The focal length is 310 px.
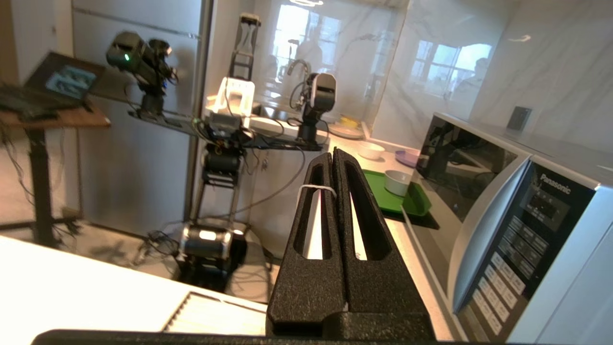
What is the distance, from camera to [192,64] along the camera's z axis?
1.395m

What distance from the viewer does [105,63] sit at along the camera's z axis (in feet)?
4.725

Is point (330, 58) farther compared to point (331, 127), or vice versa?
point (330, 58)

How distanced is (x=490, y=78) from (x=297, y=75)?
3.276 ft

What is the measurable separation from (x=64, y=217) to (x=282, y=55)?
4.955ft

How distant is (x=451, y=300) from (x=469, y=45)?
1190 millimetres

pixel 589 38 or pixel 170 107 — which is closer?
pixel 589 38

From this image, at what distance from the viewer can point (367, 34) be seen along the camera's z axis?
5.749ft

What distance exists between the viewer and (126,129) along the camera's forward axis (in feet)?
4.892

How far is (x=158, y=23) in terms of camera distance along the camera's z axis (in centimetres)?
135.4

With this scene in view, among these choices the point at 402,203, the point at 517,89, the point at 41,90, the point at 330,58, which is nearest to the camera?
the point at 402,203

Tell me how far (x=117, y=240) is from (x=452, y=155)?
1.774m

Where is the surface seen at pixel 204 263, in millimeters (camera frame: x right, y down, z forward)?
(-475, 403, 1392)

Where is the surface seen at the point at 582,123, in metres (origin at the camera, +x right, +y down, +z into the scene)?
(0.686, -0.127, 0.776)

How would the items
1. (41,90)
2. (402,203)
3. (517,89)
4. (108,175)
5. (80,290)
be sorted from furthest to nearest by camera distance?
(108,175) > (41,90) > (517,89) > (402,203) > (80,290)

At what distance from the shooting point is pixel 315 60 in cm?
181.0

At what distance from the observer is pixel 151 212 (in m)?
1.640

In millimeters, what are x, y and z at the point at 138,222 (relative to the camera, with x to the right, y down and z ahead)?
(-935, 260, 1677)

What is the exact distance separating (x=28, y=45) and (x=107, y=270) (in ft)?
9.844

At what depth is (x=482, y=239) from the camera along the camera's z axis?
15.69 inches

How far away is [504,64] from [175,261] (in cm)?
159.4

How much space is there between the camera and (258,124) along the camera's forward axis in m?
1.265

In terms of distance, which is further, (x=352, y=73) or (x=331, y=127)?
(x=352, y=73)
